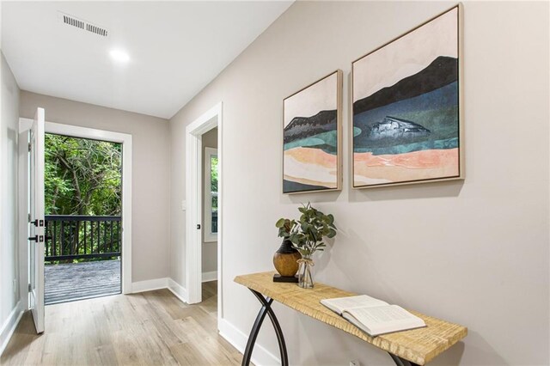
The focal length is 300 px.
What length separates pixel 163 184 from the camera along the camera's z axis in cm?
434

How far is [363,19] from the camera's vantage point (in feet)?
4.94

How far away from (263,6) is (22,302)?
384 cm

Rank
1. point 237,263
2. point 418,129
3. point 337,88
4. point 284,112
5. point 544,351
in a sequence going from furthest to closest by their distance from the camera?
point 237,263 → point 284,112 → point 337,88 → point 418,129 → point 544,351

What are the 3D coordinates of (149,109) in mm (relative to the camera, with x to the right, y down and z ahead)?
(-1701, -993, 4012)

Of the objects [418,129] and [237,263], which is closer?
[418,129]

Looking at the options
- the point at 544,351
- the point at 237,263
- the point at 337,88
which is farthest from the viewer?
the point at 237,263

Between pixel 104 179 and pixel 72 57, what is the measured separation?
5.45 metres

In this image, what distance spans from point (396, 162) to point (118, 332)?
9.48 feet

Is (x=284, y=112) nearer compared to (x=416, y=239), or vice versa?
(x=416, y=239)

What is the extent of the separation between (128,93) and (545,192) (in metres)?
3.74

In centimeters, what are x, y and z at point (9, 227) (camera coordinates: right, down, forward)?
(-243, 41, 272)

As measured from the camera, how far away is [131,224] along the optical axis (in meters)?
4.04

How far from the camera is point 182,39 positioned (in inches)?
92.6

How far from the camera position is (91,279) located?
15.6 ft

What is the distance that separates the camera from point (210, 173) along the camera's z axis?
475cm

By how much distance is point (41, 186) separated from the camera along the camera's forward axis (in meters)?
2.71

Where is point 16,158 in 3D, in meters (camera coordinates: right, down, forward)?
(-2.69, -0.26, 3.09)

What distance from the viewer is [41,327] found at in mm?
2705

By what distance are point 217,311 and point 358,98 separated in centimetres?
254

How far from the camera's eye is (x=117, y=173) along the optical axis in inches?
298

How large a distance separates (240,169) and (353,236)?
1.30 m

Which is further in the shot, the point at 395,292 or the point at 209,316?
the point at 209,316
